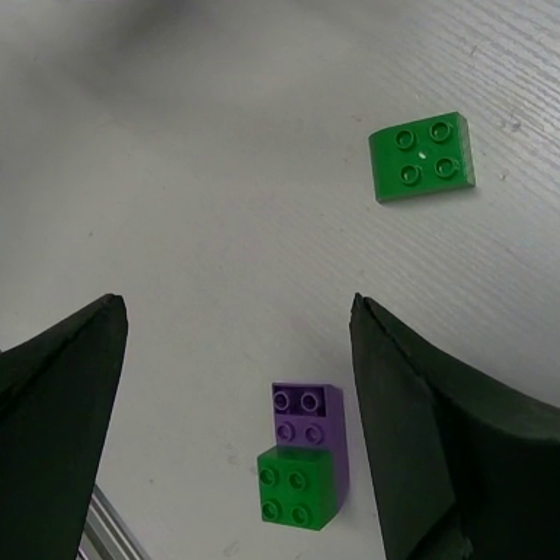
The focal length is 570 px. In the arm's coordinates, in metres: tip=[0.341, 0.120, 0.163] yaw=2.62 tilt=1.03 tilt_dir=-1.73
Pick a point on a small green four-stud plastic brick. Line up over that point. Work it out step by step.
Small green four-stud plastic brick: at (422, 157)
Going straight down, the gripper lands at: (407, 293)
Gap right in the picture ≈ 0.014 m
Gap up in the picture ≈ 0.061 m
Picture right, in the arm's axes = (cos(yaw), sin(yaw)) = (cos(2.62), sin(2.62)) = (-0.867, 0.498)
Picture up, in the arm's axes = (-sin(yaw), cos(yaw)) = (-0.498, -0.867)
Move = gap right × picture right + gap up × picture up = 0.014 × (-0.867, 0.498) + 0.061 × (-0.498, -0.867) = (-0.043, -0.046) m
Target = tip + move = (0.341, 0.120) + (-0.043, -0.046) = (0.298, 0.074) m
Length of the move = √((-0.043)² + (-0.046)²) = 0.063 m
Lined up before moving (within 0.02 m)? 0.063 ≥ 0.02, so no
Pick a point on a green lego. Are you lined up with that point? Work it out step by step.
Green lego: at (296, 476)
Going straight down, the gripper lands at: (407, 293)
Gap right in the picture ≈ -0.044 m
Gap up in the picture ≈ -0.086 m
Picture right, in the arm's axes = (cos(yaw), sin(yaw)) = (cos(2.62), sin(2.62)) = (-0.867, 0.498)
Picture up, in the arm's axes = (-sin(yaw), cos(yaw)) = (-0.498, -0.867)
Move = gap right × picture right + gap up × picture up = -0.044 × (-0.867, 0.498) + (-0.086) × (-0.498, -0.867) = (0.081, 0.053) m
Target = tip + move = (0.341, 0.120) + (0.081, 0.053) = (0.422, 0.173) m
Length of the move = √(0.081² + 0.053²) = 0.097 m
Lined up (within 0.02 m)? 0.097 ≥ 0.02, so no
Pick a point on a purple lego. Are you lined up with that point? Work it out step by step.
Purple lego: at (309, 410)
Going straight down, the gripper lands at: (407, 293)
Gap right in the picture ≈ -0.045 m
Gap up in the picture ≈ -0.059 m
Picture right, in the arm's axes = (cos(yaw), sin(yaw)) = (cos(2.62), sin(2.62)) = (-0.867, 0.498)
Picture up, in the arm's axes = (-sin(yaw), cos(yaw)) = (-0.498, -0.867)
Move = gap right × picture right + gap up × picture up = -0.045 × (-0.867, 0.498) + (-0.059) × (-0.498, -0.867) = (0.068, 0.029) m
Target = tip + move = (0.341, 0.120) + (0.068, 0.029) = (0.409, 0.149) m
Length of the move = √(0.068² + 0.029²) = 0.074 m
Lined up (within 0.02 m)? 0.074 ≥ 0.02, so no
